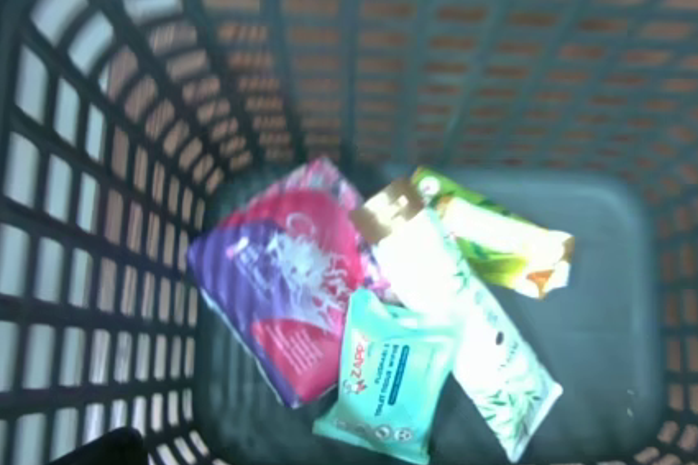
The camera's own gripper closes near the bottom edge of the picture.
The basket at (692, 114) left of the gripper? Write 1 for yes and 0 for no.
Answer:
0
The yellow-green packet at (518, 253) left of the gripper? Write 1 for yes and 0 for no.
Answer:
0
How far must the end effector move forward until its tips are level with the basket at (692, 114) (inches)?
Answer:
10.7 inches from the fingertips.
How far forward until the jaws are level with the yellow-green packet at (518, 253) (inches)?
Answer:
Estimated 11.3 inches.
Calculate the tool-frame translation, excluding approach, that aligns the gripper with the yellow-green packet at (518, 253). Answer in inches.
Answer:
Go 2.9 inches to the right and 3.5 inches down.
